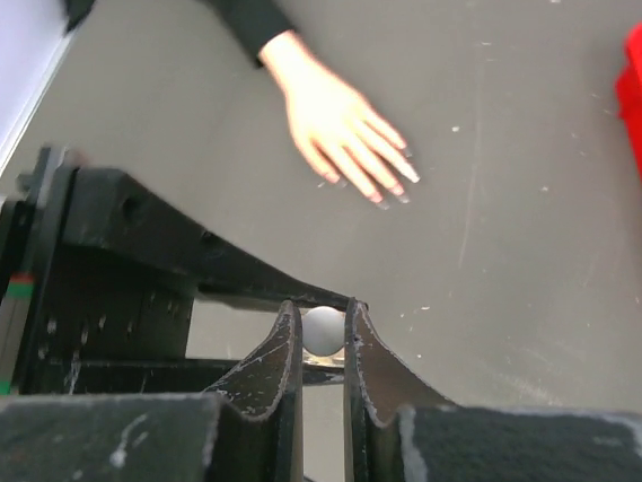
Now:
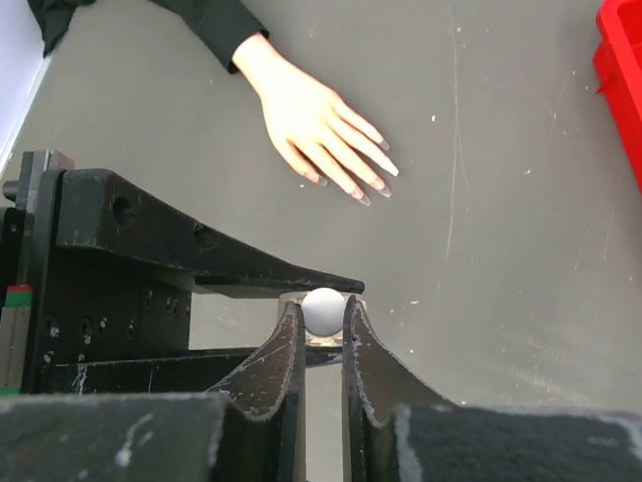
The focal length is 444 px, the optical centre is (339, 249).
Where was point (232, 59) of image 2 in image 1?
[260, 54]
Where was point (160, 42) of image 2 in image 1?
[186, 30]
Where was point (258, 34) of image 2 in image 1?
[289, 31]
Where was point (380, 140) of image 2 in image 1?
[403, 146]
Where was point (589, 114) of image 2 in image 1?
[607, 137]
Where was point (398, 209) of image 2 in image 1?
[415, 215]
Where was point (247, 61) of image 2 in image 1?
[275, 57]
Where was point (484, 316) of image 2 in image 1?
[492, 327]
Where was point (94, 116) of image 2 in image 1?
[113, 99]
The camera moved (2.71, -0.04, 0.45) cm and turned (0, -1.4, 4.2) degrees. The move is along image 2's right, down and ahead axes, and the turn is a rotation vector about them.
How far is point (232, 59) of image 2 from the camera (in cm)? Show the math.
Same point in image 1: (260, 54)
Lens distortion: small
With the camera's turn undone = (260, 54) rotated by (0, 1.4, -4.2) degrees = (257, 61)
Parallax in x = 257 - 232 = 25 px
Pixels from centre = 257 - 339 = -82 px
Depth = (focal length · move right - pixels from centre · move ahead) / parallax = (444 · 2.71 - (-82) · 0.45) / 25 = (1203.24 - (-36.9)) / 25 = 1240.14 / 25 = 49.6 cm
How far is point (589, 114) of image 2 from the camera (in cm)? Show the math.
Same point in image 1: (607, 137)
Lens distortion: small
With the camera's turn undone = (607, 137) rotated by (0, 1.4, -4.2) degrees = (613, 115)
Parallax in x = 613 - 589 = 24 px
Pixels from centre = 613 - 339 = 274 px
Depth = (focal length · move right - pixels from centre · move ahead) / parallax = (444 · 2.71 - 274 · 0.45) / 24 = (1203.24 - 123.3) / 24 = 1079.94 / 24 = 45.0 cm
